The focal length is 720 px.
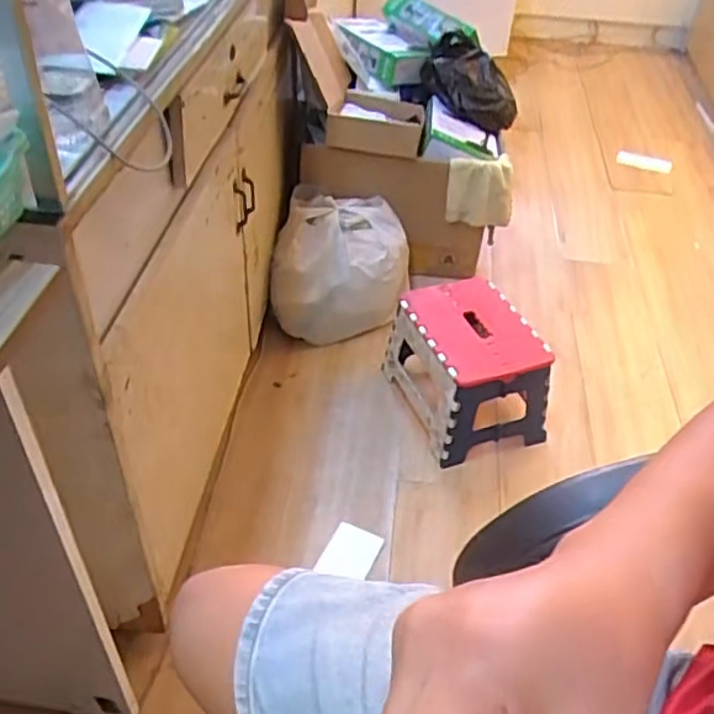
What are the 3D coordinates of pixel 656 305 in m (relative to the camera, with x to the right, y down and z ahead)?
(0.771, -0.133, 1.859)

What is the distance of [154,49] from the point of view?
2.952ft

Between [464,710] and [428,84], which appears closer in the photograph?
[464,710]

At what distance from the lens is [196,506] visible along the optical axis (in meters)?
1.238

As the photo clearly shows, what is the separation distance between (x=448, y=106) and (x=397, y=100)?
0.267 m

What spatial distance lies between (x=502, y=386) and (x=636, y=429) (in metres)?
0.360

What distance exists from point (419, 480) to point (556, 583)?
1.085 metres

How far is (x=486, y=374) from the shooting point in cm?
127.1

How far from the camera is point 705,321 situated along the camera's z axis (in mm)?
1785

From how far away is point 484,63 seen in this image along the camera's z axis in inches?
66.65

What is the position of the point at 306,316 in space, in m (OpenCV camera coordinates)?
(-0.111, -0.089, 1.584)

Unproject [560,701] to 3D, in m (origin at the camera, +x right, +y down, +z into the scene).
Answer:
(0.066, 0.111, 0.234)

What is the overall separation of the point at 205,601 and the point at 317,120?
58.34 inches

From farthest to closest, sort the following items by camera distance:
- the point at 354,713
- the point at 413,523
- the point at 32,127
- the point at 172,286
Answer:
the point at 172,286 → the point at 413,523 → the point at 32,127 → the point at 354,713

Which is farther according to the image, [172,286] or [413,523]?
[172,286]

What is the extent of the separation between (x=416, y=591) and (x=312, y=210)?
121.6cm

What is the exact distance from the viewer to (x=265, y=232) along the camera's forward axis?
4.473 ft

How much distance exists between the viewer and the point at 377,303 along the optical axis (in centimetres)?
161.1

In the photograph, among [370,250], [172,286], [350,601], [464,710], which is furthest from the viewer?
[370,250]

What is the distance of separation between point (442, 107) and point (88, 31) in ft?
2.970

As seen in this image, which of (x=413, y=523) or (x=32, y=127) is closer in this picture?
(x=32, y=127)

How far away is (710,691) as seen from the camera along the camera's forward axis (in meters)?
0.395

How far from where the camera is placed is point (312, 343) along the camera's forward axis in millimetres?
1614
